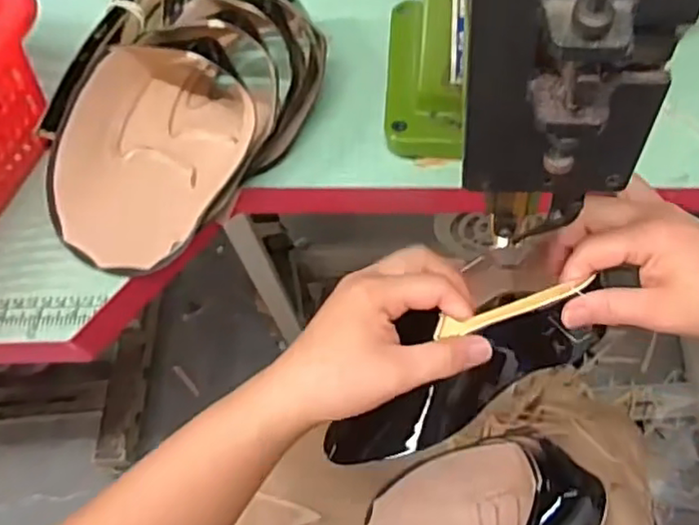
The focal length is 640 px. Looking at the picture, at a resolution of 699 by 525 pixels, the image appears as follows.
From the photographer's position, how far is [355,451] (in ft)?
1.185

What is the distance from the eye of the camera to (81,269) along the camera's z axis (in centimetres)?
54.8

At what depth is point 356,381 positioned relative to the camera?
1.116ft

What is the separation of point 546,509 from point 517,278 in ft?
0.791

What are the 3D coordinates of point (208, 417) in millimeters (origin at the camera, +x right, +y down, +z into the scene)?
(-67, 81, 359)

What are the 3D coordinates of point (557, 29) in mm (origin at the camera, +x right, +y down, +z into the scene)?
(67, -73, 192)

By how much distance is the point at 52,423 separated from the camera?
1.225 m

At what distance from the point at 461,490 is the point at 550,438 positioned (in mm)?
107

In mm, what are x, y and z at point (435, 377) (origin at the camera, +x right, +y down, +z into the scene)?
(49, 61, 337)

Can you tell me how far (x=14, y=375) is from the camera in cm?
128.5

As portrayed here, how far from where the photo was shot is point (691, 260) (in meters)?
0.304

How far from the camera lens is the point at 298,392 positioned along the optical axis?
348 mm

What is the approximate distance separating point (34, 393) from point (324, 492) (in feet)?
2.656

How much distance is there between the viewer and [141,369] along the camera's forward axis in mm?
1249

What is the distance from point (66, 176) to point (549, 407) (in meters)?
0.504

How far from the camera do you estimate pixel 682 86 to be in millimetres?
607

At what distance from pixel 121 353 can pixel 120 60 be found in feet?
2.559

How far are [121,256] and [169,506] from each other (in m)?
0.247
